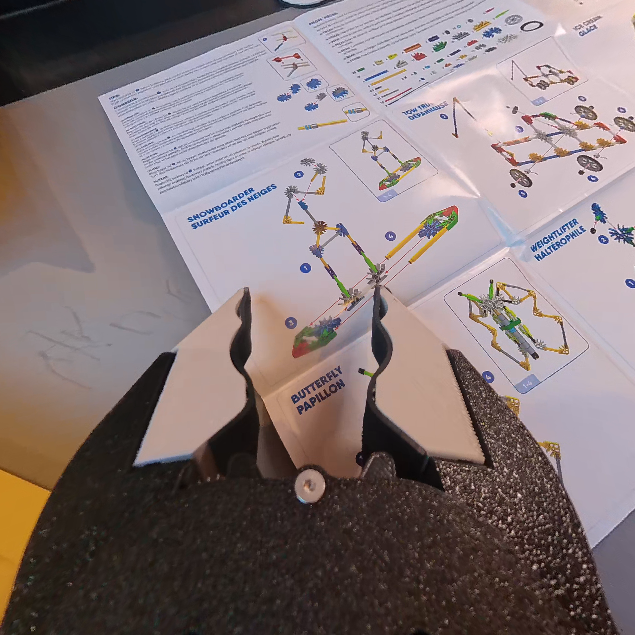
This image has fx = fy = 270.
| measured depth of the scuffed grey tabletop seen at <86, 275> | 0.175 metres |
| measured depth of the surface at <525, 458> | 0.061 metres |
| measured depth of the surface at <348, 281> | 0.172 metres |
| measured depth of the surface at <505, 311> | 0.167 metres |
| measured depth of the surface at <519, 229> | 0.184 metres |
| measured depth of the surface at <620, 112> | 0.215 metres |
